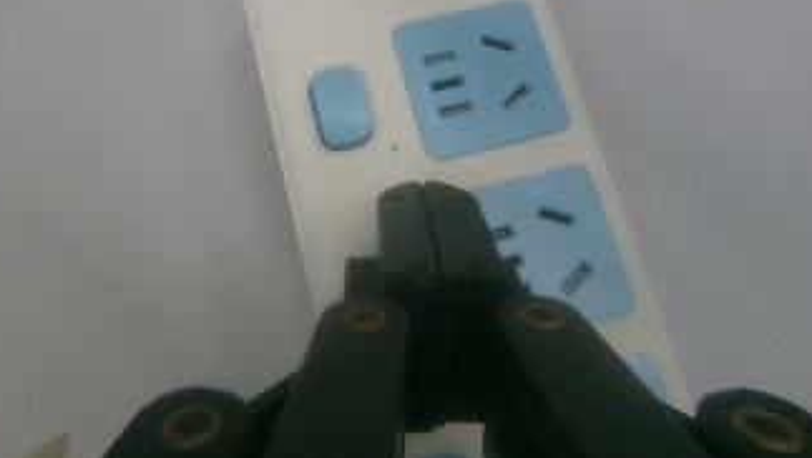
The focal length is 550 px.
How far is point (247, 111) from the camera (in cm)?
15.1
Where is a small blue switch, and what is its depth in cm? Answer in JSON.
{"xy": [338, 106], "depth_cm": 12.0}
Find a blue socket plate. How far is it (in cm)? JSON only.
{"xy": [481, 79], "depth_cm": 12.3}
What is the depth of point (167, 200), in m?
0.145
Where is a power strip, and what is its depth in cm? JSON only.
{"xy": [446, 127], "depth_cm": 12.1}
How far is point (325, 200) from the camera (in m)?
0.117
